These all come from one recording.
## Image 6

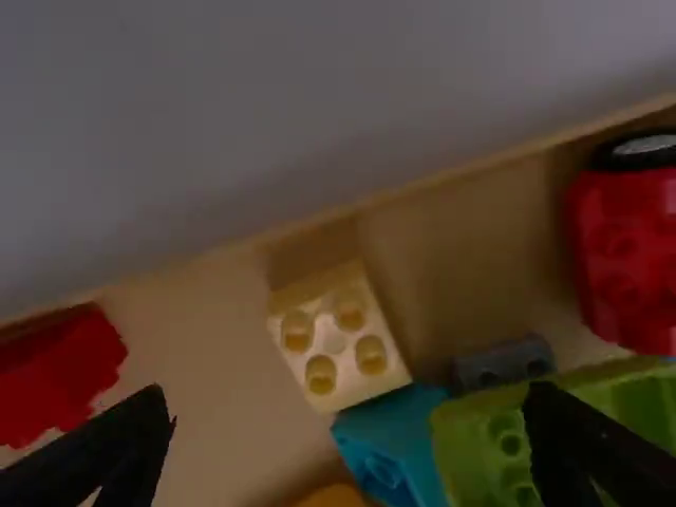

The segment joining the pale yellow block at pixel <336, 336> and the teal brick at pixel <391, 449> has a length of four centimetres.
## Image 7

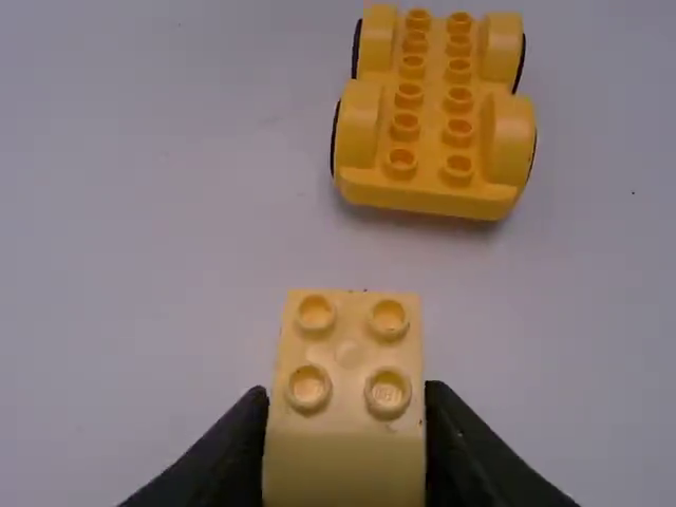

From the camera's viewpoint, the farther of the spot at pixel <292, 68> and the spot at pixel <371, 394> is the spot at pixel <292, 68>.
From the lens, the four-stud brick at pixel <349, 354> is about nine centimetres away.
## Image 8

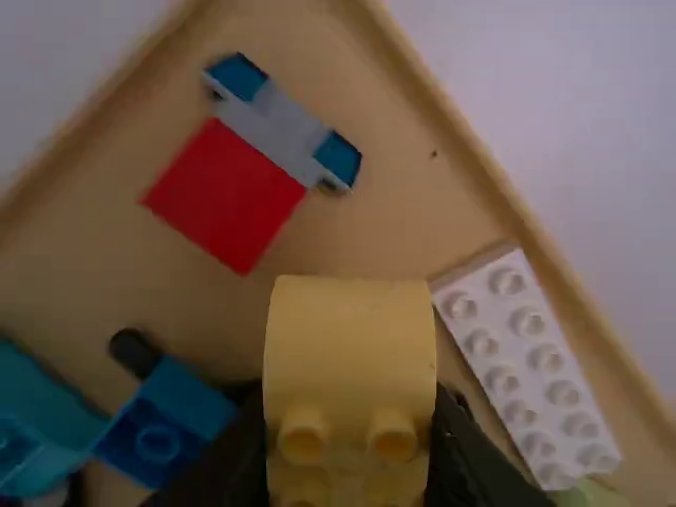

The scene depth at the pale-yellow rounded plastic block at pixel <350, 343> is eight centimetres.
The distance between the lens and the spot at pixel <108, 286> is fourteen centimetres.
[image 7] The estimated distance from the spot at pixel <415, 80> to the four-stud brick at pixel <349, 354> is ten centimetres.
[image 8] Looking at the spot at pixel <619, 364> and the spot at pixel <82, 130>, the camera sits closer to the spot at pixel <82, 130>.
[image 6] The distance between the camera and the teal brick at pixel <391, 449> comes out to thirteen centimetres.
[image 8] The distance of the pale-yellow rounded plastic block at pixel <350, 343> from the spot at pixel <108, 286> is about ten centimetres.
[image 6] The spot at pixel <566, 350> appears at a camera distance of fifteen centimetres.
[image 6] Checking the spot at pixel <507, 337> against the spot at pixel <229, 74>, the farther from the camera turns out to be the spot at pixel <507, 337>.
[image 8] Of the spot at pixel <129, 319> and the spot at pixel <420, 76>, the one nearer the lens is the spot at pixel <420, 76>.
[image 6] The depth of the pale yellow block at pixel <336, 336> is twelve centimetres.
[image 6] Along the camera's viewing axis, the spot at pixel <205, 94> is twelve centimetres out.
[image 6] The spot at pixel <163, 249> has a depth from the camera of thirteen centimetres.
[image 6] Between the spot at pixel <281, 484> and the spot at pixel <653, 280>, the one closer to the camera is the spot at pixel <653, 280>.
